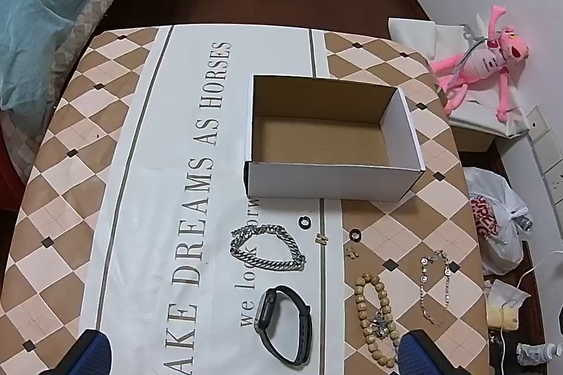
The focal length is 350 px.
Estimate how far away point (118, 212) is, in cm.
36.8
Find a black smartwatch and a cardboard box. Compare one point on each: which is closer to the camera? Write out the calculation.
Black smartwatch: pixel (267, 307), depth: about 32.2 cm
Cardboard box: pixel (321, 137), depth: about 41.0 cm
Compare the depths: 32.2 < 41.0
Answer: black smartwatch
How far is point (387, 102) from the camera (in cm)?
38.5
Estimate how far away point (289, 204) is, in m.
0.377
